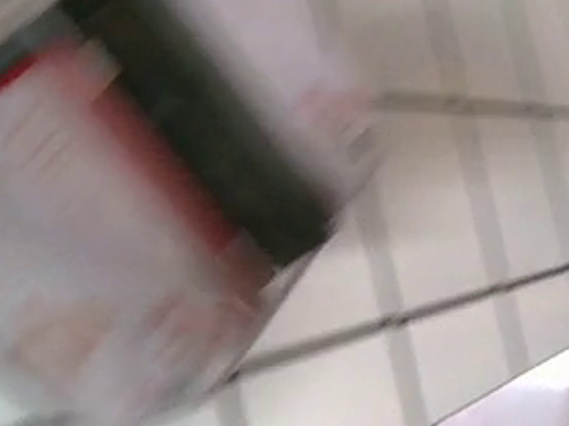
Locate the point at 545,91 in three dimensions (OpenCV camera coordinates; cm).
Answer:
(17.0, -7.9, 52.0)

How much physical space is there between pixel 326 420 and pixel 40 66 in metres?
0.17

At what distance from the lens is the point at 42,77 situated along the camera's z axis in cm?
19.1

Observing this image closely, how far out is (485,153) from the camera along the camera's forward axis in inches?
17.42

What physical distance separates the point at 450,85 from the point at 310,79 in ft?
0.73

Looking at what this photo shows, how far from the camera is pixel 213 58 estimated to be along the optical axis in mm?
209

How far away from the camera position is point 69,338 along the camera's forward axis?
21.4 centimetres

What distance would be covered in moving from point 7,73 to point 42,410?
0.09m

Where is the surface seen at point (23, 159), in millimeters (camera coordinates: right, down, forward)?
(-58, -12, 189)

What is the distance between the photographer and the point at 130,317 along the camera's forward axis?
212 millimetres

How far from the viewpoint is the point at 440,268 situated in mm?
384

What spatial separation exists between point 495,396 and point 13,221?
116mm

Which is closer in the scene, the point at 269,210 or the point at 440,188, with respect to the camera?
the point at 269,210

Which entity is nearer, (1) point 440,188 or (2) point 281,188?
(2) point 281,188

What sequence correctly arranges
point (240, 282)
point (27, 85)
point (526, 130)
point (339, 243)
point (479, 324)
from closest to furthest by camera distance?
point (27, 85), point (240, 282), point (339, 243), point (479, 324), point (526, 130)

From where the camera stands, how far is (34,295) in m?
0.21

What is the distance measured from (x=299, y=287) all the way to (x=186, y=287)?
0.10m

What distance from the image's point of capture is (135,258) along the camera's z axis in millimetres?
205

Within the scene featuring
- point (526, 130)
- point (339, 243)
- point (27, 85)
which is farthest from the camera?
point (526, 130)

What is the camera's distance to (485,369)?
15.49 inches

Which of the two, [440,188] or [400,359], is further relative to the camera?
[440,188]

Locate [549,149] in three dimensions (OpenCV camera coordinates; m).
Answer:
(0.168, -0.041, 0.505)

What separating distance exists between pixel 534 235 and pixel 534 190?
30 mm
